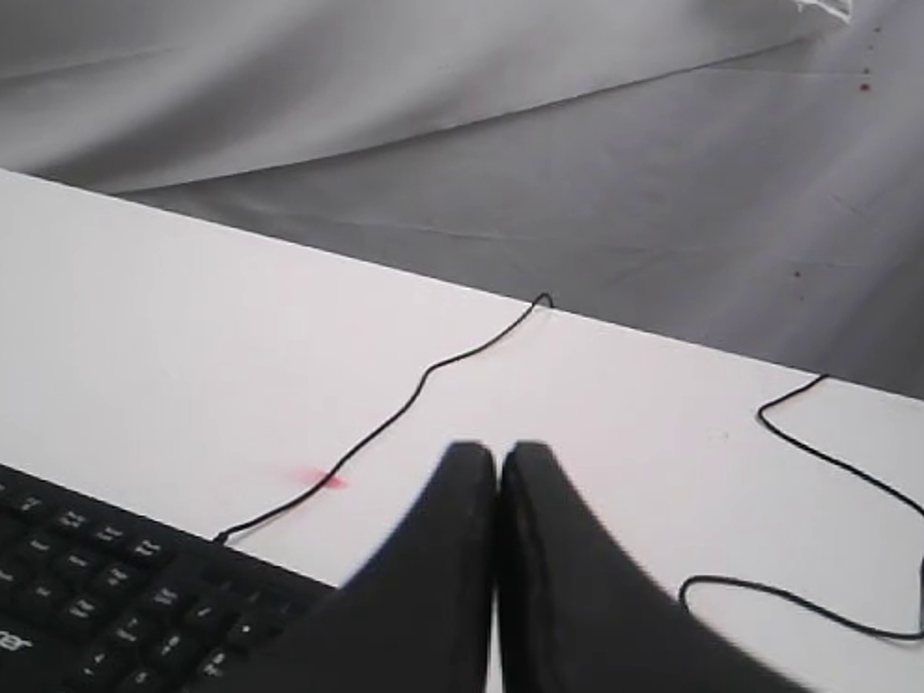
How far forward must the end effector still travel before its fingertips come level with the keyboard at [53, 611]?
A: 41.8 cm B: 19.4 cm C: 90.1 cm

B

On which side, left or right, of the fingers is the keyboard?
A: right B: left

B

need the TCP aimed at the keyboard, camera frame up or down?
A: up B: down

B

